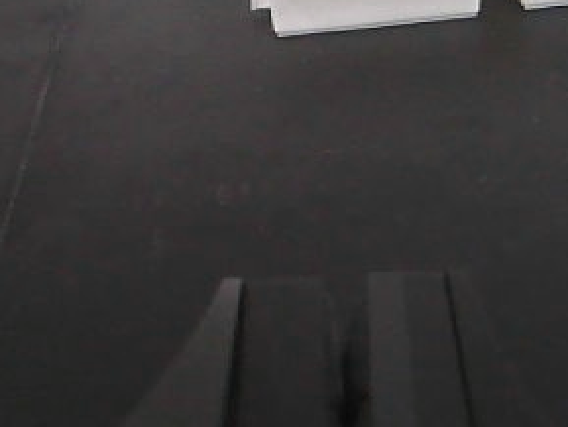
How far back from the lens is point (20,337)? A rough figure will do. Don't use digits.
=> three hundred ninety-two millimetres
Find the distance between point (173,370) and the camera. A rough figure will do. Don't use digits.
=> ninety-nine millimetres
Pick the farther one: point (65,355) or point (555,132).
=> point (555,132)
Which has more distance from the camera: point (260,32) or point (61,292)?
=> point (260,32)
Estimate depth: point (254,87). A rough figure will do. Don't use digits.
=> five hundred forty-eight millimetres
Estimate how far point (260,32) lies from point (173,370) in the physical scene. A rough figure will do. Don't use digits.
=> five hundred twenty-eight millimetres
